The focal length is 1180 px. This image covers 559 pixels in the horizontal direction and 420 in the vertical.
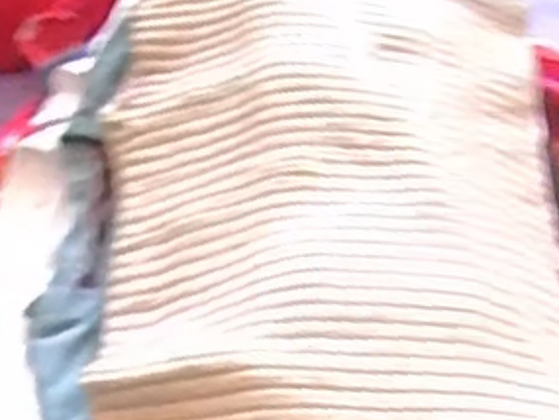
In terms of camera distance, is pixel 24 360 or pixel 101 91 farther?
pixel 101 91

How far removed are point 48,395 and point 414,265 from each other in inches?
8.29

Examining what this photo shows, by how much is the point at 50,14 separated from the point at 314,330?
25.03 inches

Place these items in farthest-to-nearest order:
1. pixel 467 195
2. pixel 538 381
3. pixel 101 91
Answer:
pixel 101 91, pixel 467 195, pixel 538 381

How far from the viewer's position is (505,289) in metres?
0.671

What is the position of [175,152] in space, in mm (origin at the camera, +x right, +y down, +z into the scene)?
(-65, -36, 759)

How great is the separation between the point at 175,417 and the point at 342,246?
0.133 metres

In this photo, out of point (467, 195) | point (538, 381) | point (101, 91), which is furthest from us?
point (101, 91)

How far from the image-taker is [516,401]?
611 mm

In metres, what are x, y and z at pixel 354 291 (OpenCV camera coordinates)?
(0.040, 0.044, 0.630)

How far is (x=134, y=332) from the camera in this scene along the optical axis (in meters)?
0.664

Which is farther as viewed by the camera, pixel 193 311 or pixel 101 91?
pixel 101 91

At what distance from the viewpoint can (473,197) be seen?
0.726m

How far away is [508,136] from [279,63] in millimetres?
164

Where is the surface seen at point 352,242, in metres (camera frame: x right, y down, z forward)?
(0.041, 0.018, 0.655)

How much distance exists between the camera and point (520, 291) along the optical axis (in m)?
0.677

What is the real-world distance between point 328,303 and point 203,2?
31.0 centimetres

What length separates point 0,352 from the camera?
0.676 metres

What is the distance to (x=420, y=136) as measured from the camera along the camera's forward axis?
73.0 centimetres

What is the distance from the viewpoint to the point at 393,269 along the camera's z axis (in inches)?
25.32

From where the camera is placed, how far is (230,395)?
1.937 feet

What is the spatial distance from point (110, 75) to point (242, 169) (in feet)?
0.537

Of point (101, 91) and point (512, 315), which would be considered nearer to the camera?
point (512, 315)
